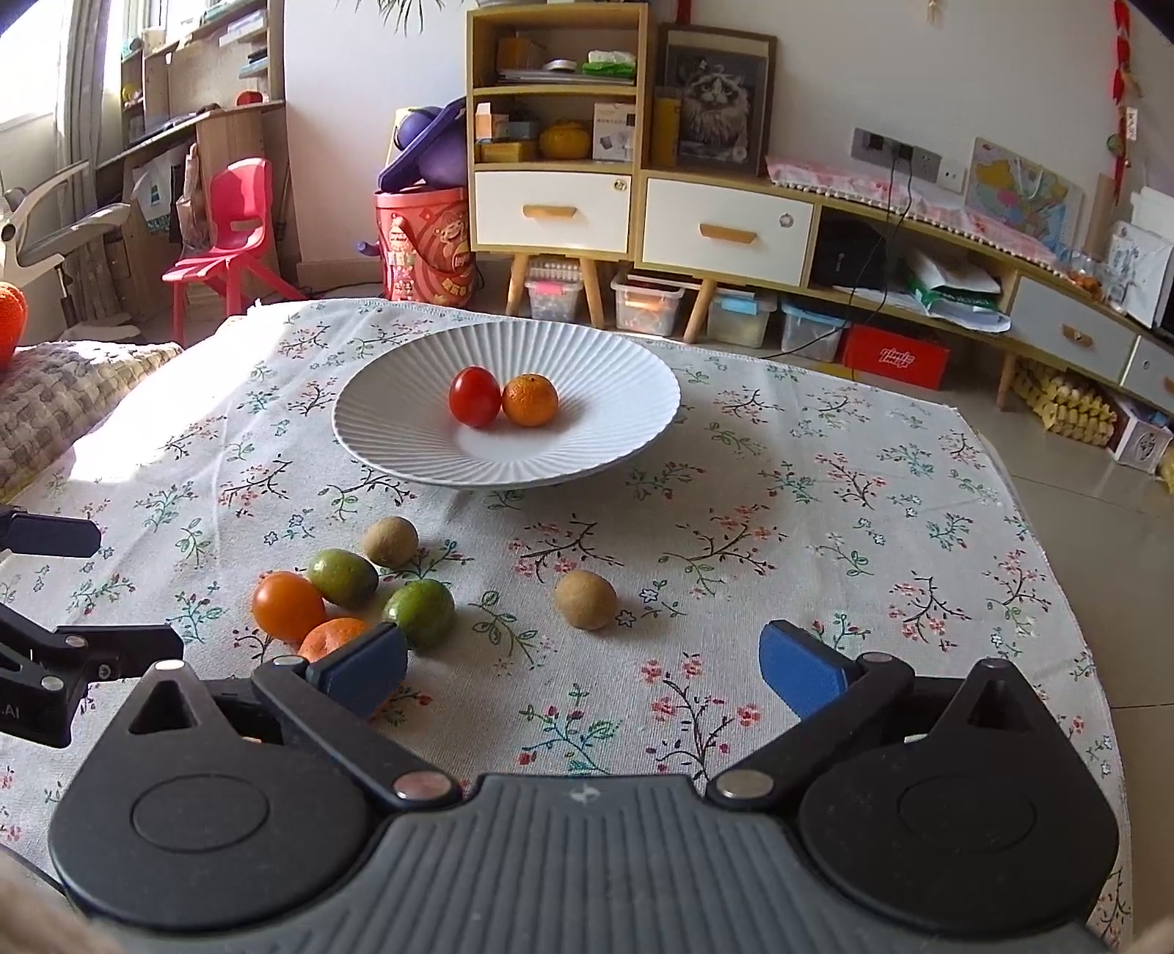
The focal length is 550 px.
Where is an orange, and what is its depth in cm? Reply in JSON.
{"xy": [527, 398], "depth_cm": 33.2}
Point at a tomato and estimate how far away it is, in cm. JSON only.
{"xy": [475, 395], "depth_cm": 33.0}
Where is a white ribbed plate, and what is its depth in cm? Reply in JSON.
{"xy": [617, 392], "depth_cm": 34.6}
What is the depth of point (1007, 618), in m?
0.239
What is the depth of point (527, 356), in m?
0.386
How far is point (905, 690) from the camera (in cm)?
7.6
